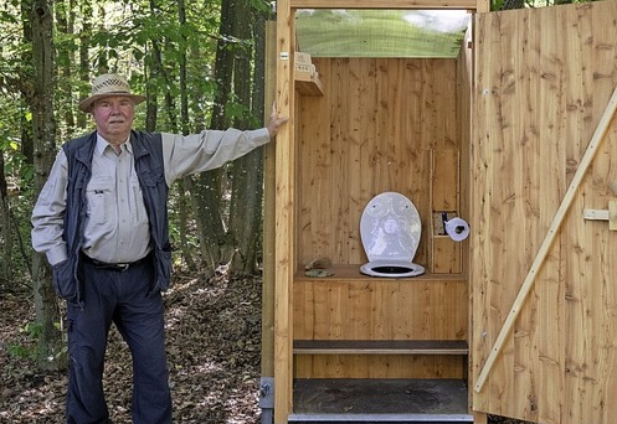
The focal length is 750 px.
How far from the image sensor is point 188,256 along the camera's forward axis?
29.5 ft

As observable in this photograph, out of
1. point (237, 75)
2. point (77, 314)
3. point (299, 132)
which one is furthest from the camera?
point (237, 75)

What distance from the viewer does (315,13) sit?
4.33 metres

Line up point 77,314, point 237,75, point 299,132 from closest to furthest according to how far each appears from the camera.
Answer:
point 77,314, point 299,132, point 237,75

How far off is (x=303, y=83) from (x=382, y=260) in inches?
50.5

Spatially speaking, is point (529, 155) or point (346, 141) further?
point (346, 141)

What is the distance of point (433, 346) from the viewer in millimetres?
4433

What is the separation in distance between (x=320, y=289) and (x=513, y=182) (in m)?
1.46

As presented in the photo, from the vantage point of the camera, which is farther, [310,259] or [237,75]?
[237,75]

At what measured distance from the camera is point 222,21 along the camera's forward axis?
7.82 m

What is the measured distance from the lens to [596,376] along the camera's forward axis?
3568 millimetres

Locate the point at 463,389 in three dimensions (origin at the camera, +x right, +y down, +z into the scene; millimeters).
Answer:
(913, 1048, 4401)

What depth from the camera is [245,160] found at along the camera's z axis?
7.91 m

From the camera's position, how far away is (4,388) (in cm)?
497

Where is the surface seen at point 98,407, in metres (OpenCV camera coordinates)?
(-0.97, 0.90, 3.50)

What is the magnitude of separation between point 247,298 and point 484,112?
12.9 ft

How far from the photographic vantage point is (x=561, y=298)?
3.65 m

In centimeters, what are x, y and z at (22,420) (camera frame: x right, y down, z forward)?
(-164, 120, 438)

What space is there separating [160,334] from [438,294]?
5.99ft

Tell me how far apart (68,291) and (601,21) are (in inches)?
108

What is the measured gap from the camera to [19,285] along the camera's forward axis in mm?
8228

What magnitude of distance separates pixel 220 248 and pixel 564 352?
5.11 m

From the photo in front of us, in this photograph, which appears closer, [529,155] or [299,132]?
[529,155]
